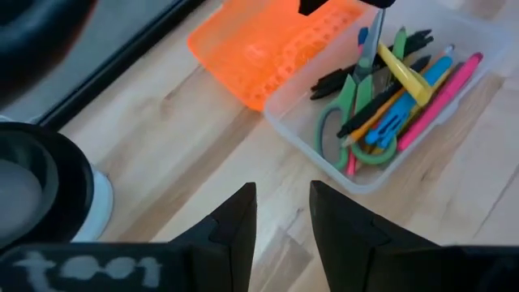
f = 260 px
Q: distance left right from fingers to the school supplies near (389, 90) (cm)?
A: 10.8 cm right.
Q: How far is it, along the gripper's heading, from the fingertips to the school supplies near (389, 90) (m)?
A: 0.149 m.
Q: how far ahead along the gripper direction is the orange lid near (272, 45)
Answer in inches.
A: 10.6 in.
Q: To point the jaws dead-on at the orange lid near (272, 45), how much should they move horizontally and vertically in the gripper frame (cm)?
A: 0.4 cm right and 6.5 cm up.
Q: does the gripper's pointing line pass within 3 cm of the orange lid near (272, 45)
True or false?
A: False.
